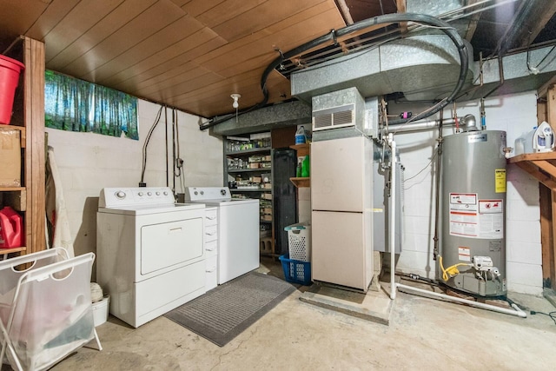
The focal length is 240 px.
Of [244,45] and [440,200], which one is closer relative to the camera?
[244,45]

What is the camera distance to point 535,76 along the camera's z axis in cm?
205

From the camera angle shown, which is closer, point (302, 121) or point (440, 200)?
point (440, 200)

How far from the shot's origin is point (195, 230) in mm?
2447

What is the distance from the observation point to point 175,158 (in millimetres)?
3473

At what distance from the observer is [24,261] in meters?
1.64

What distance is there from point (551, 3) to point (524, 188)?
1.60m

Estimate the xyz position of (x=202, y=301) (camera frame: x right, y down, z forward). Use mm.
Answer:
(-748, 1158, 2402)

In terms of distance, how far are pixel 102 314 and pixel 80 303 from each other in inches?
23.3

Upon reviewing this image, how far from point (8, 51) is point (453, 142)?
159 inches

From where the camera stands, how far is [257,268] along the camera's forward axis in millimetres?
3348

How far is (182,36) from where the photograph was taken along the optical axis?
183cm

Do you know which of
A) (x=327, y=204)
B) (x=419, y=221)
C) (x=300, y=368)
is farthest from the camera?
(x=419, y=221)

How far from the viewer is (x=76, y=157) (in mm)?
2496

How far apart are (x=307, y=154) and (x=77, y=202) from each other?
8.24 feet

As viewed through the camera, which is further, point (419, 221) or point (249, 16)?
point (419, 221)

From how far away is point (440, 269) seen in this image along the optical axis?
8.11 feet

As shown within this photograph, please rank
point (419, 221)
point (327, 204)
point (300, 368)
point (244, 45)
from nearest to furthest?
point (300, 368), point (244, 45), point (327, 204), point (419, 221)

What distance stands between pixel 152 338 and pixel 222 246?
1.13 metres

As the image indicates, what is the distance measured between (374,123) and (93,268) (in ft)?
11.0

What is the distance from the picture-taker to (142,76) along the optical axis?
8.09ft

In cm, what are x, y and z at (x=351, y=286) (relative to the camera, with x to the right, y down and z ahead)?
(67, 92, 221)

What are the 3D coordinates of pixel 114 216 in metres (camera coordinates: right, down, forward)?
(-1.46, 0.28, 2.15)
